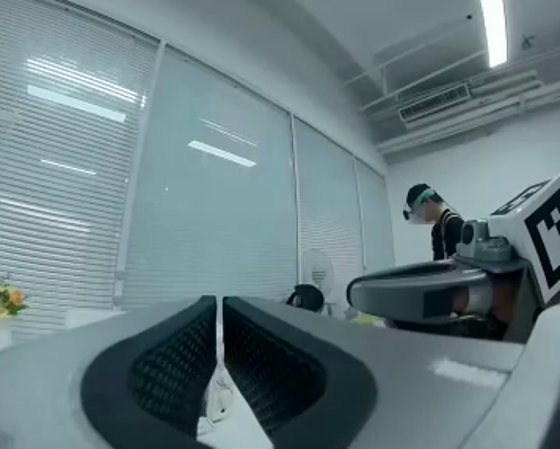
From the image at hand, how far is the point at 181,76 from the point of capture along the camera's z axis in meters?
1.035

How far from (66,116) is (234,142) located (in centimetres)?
87.2

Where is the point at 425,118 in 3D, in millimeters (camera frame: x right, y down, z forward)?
(1818, -1181, 2610)

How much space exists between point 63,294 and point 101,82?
908 mm

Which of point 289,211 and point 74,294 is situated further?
point 289,211

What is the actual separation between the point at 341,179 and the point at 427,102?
1641 millimetres

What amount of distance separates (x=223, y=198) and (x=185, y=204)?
221 mm

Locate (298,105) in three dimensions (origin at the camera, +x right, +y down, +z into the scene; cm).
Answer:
(19.2, -97.3, 185.3)

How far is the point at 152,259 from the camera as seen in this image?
862 mm

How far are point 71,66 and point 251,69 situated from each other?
1.198 metres

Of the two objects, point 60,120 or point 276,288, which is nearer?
point 60,120

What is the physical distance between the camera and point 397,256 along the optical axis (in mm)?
3120

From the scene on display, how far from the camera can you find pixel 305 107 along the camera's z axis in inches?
75.80

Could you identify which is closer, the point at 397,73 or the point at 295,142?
the point at 295,142

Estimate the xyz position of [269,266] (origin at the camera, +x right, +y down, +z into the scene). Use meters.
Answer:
(-0.058, 0.235, 1.356)

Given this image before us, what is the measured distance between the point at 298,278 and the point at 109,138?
1322 mm

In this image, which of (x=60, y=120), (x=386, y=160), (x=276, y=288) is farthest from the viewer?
(x=386, y=160)

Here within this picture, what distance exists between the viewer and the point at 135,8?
0.811m

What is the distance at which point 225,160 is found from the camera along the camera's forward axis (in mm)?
1199

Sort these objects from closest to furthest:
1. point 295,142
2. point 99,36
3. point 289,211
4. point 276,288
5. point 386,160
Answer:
point 99,36, point 276,288, point 289,211, point 295,142, point 386,160

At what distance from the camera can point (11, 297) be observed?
1.163 feet

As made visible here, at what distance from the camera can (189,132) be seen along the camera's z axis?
1.045m

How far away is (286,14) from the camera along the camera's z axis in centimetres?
181.9
